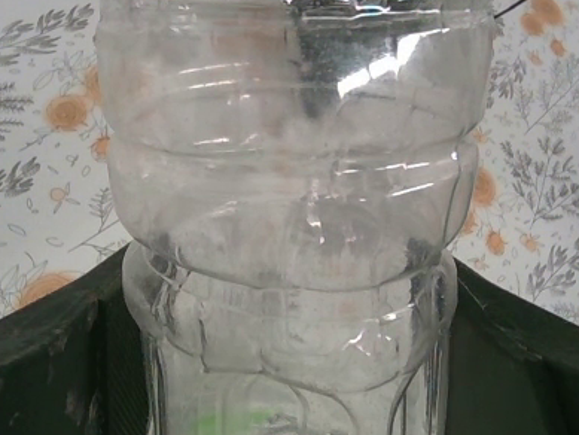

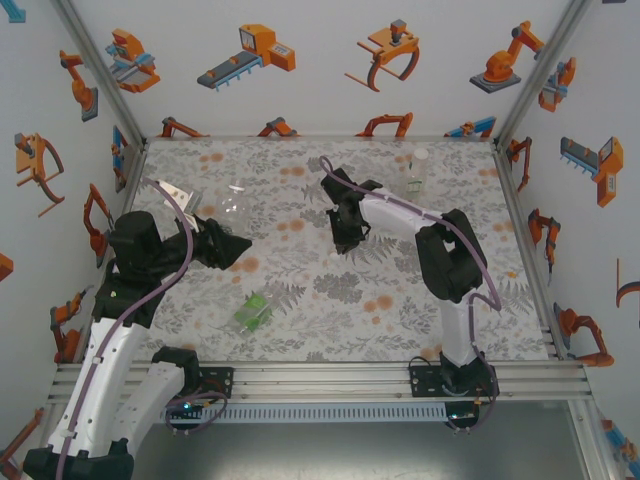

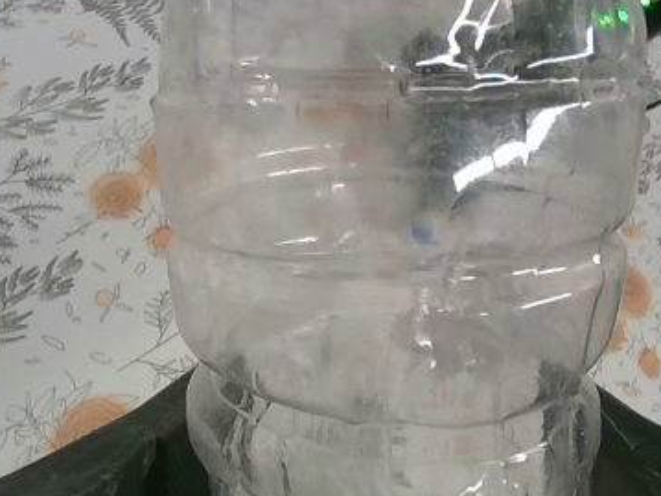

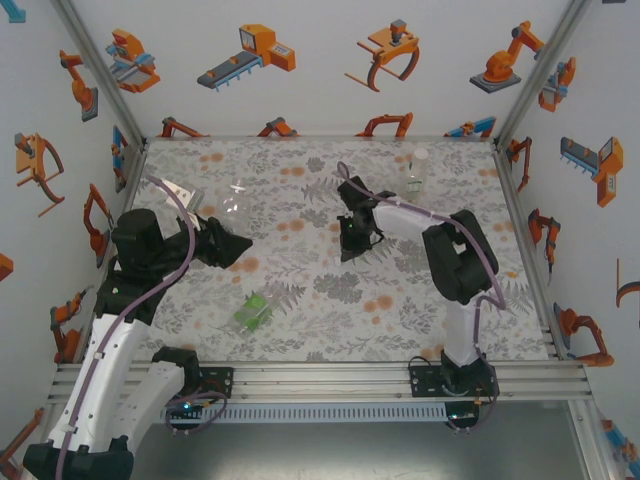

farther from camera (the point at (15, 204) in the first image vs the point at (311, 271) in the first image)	the point at (15, 204) in the first image
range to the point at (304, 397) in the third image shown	3.3 inches
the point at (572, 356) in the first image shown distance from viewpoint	2.9 inches
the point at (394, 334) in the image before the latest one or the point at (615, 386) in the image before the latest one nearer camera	the point at (394, 334) in the image before the latest one
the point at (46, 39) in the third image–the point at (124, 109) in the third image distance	2.6 inches
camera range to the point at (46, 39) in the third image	18.2 inches
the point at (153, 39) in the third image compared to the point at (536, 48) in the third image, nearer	the point at (536, 48) in the third image
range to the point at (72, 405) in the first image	3.4 inches
